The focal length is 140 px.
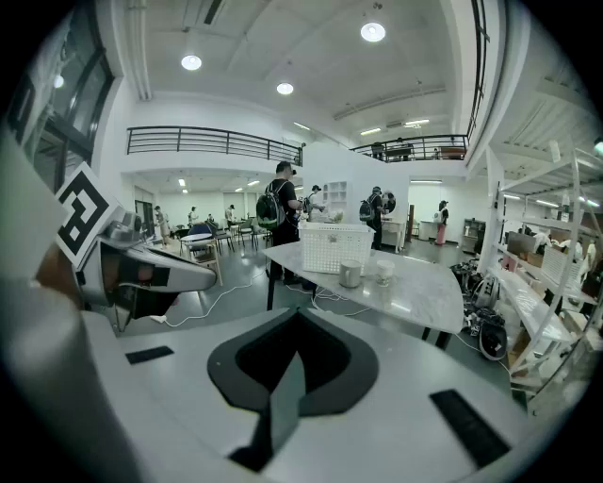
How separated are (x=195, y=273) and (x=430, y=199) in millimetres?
6009

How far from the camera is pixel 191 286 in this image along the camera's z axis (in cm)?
12.4

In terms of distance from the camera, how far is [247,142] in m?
4.12

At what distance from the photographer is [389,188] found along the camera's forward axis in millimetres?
3369

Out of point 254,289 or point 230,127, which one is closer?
point 254,289

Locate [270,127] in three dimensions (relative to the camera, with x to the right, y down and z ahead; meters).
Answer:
(-1.129, -4.091, 4.345)

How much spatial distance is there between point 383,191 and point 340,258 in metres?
3.78

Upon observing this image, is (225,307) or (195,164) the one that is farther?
(195,164)

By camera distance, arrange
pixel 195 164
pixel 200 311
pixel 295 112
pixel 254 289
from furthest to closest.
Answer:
pixel 295 112, pixel 195 164, pixel 254 289, pixel 200 311

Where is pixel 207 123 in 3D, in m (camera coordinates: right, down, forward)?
(-2.845, -3.536, 3.103)

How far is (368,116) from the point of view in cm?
413.2

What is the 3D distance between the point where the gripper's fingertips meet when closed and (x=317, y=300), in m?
1.61

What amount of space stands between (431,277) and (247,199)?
5377mm

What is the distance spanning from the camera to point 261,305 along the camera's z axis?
151.4 cm

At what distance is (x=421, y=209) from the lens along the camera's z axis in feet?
13.37

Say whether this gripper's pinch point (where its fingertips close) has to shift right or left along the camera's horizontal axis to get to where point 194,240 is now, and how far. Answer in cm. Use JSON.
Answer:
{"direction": "left", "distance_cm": 158.6}

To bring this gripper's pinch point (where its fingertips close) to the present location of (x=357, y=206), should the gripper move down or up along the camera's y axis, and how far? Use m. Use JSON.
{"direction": "up", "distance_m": 1.068}

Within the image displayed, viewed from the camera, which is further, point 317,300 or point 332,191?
point 332,191

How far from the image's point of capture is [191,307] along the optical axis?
1.34 metres

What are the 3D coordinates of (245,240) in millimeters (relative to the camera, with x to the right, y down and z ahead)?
(-1789, 2, 4337)

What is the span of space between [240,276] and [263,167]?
4022mm

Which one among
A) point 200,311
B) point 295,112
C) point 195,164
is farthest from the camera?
point 295,112

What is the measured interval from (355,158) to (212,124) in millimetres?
4535

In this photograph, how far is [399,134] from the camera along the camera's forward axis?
3818mm

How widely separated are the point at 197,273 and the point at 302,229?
21.24 inches

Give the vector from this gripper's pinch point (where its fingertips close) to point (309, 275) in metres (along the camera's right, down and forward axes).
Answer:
(0.043, 0.116, 0.551)

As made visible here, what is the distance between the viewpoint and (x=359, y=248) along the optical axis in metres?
0.60
